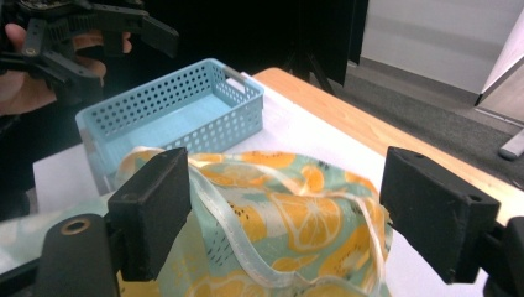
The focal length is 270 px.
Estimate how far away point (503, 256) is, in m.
0.060
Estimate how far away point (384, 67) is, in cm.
175.6
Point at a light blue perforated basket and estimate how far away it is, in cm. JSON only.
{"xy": [193, 109], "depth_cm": 60.0}
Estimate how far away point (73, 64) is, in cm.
18.9
